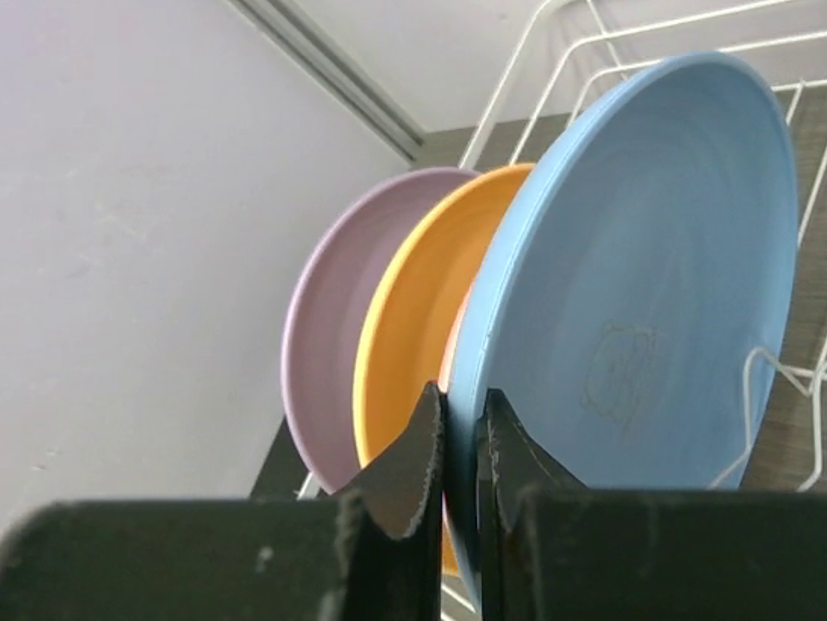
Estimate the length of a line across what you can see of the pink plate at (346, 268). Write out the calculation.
Physical span ≈ 14.4 cm
Edges: (299, 450), (409, 173)
Span in pixels = sqrt((409 - 299)^2 + (450 - 173)^2) = 298 px
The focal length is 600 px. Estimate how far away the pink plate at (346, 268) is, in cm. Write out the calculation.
Depth = focal length * physical span / span in pixels = 600 * 14.4 / 298 = 29.0 cm
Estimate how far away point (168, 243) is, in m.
0.512
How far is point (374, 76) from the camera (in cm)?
60.0
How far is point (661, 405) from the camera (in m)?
0.205
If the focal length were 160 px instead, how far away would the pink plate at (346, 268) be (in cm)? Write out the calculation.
Depth = focal length * physical span / span in pixels = 160 * 14.4 / 298 = 7.7 cm
